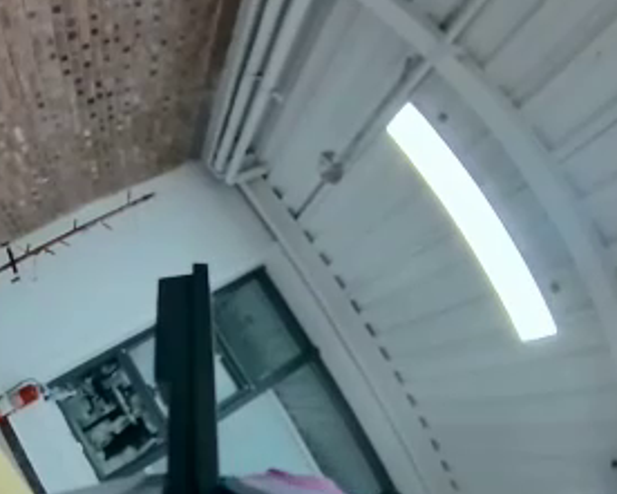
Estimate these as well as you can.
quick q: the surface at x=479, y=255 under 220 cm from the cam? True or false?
True.

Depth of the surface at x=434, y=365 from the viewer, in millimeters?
I'd estimate 2371 mm.

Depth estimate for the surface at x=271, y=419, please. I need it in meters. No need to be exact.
The camera is 2.48 m from the surface at x=271, y=419.

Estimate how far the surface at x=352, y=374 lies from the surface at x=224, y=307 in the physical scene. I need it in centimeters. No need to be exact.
About 118 cm apart.

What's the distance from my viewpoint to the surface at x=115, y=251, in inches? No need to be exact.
The depth is 90 in.

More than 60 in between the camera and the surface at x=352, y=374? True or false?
True.

